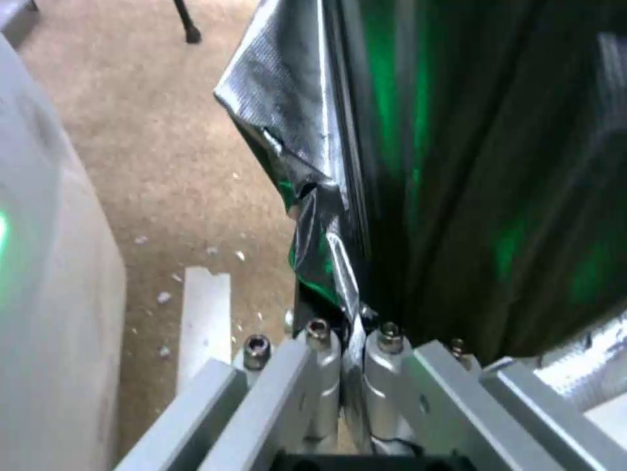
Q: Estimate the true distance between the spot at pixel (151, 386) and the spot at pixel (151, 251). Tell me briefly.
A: That's roughly 13.4 cm.
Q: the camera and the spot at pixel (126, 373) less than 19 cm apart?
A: No
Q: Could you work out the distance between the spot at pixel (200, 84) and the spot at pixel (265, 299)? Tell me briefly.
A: About 39.1 cm apart.
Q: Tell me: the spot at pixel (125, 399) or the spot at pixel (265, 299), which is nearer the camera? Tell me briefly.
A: I'd say the spot at pixel (125, 399).
